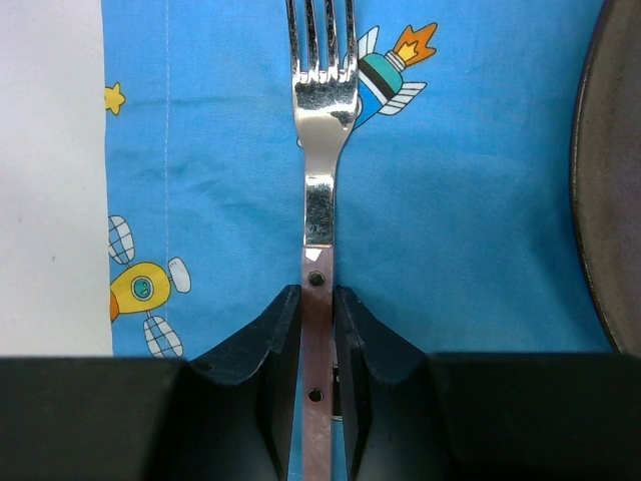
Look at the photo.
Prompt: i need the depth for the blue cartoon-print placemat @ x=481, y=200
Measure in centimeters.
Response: 13.1

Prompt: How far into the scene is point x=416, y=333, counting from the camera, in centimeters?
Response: 14.3

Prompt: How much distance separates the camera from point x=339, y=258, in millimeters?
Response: 146

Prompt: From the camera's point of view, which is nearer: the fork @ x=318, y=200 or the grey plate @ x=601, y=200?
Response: grey plate

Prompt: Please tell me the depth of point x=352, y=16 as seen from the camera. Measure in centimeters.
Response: 13.2

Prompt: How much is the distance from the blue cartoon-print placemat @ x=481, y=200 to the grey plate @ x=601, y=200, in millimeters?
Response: 36

